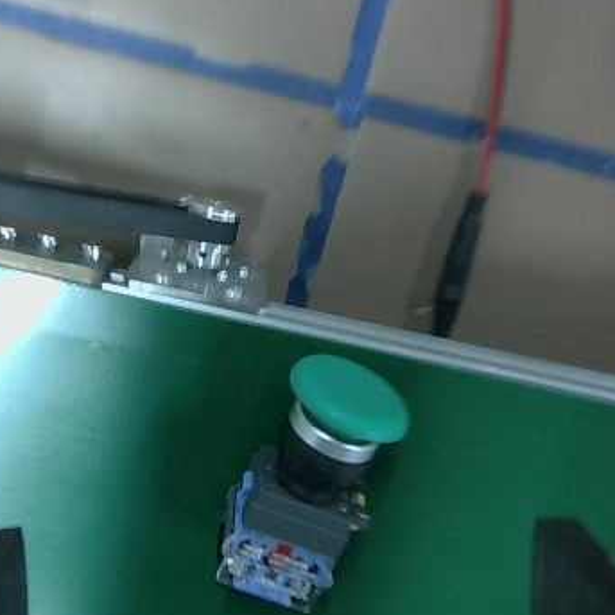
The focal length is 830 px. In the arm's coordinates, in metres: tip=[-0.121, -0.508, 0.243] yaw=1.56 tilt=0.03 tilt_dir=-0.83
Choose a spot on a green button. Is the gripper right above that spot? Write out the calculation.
Green button: pixel (339, 393)
Going straight down, the gripper lands at: (256, 376)
Gap right in the image ≈ 0.025 m
Gap up in the image ≈ -0.002 m
Image right, in the arm's axes = (cos(yaw), sin(yaw)) = (cos(1.56), sin(1.56)) = (0.011, 1.000)
Image up, in the arm's axes = (-sin(yaw), cos(yaw)) = (-1.000, 0.011)
Move = gap right * image right + gap up * image up = 0.025 * (0.011, 1.000) + (-0.002) * (-1.000, 0.011) = (0.002, 0.025) m
Goal = tip + move = (-0.121, -0.508) + (0.002, 0.025) = (-0.119, -0.483) m
Distance to move = sqrt(0.002^2 + 0.025^2) = 0.025 m
Lined up (within 0.02 m)? 0.025 >= 0.02, so no
